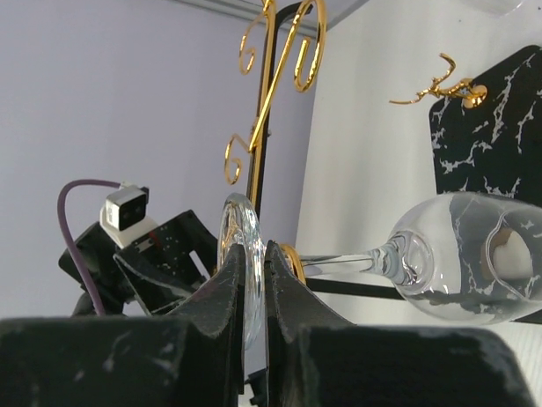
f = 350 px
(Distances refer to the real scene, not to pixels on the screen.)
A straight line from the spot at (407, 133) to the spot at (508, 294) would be 34 centimetres long.
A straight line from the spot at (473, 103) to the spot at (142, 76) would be 65 centimetres long.
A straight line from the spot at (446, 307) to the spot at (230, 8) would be 79 centimetres long.
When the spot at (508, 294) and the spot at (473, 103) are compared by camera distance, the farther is the spot at (473, 103).
